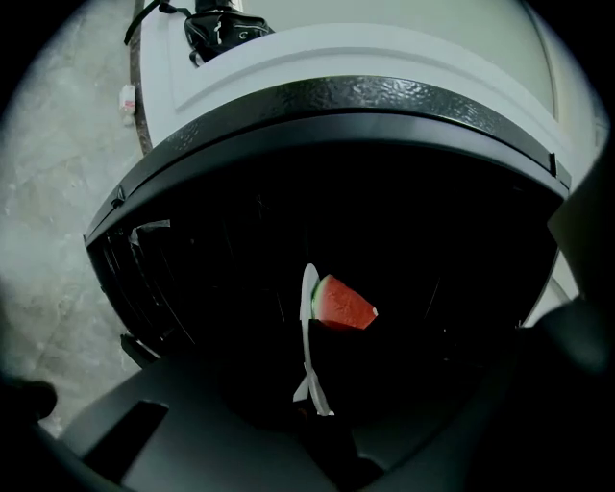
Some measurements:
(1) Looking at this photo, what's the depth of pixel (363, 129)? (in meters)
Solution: 0.047 m
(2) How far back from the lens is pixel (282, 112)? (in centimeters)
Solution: 4.6 cm
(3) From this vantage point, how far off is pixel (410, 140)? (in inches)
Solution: 1.9 in
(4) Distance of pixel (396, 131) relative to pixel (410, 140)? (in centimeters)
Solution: 0.9 cm
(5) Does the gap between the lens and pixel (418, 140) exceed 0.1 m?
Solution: no
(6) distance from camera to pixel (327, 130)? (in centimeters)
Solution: 4.9 cm
